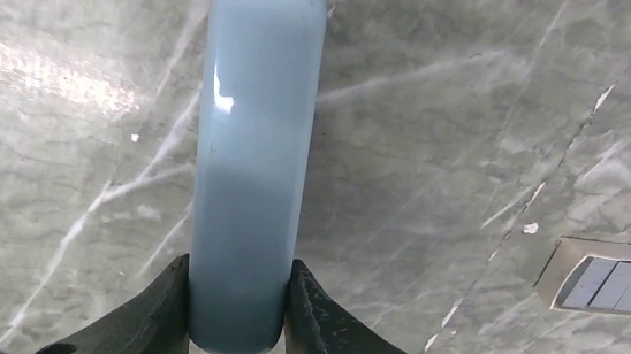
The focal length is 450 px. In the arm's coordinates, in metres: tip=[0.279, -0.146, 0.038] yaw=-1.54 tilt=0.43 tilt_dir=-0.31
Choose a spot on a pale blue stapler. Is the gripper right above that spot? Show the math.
Pale blue stapler: at (257, 107)
Going straight down, the gripper lands at: (243, 266)
Error right in the image ≈ 0.003 m
Error up in the image ≈ 0.056 m
Image right, in the arm's axes = (cos(yaw), sin(yaw)) = (cos(-1.54), sin(-1.54)) = (0.031, -1.000)
Image up, in the arm's axes = (-sin(yaw), cos(yaw)) = (1.000, 0.031)
Move = error right · image right + error up · image up = 0.003 · (0.031, -1.000) + 0.056 · (1.000, 0.031) = (0.056, -0.001) m
New position = tip + move = (0.279, -0.146) + (0.056, -0.001) = (0.335, -0.147) m
Distance to move = √(0.056² + (-0.001)²) = 0.056 m
Lined up (within 0.02 m)? 0.056 ≥ 0.02, so no
